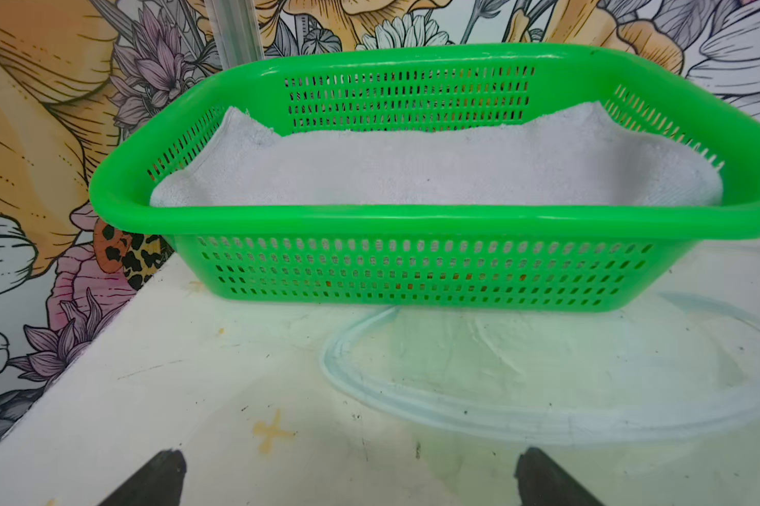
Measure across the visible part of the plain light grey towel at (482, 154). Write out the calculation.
Actual span ≈ 32.6 cm
Endpoints: (198, 155), (698, 154)
Apparent span = √((698 − 198)² + (155 − 154)²) = 500 px
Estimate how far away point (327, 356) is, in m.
0.221
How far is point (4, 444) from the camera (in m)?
0.195
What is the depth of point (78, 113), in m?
0.265
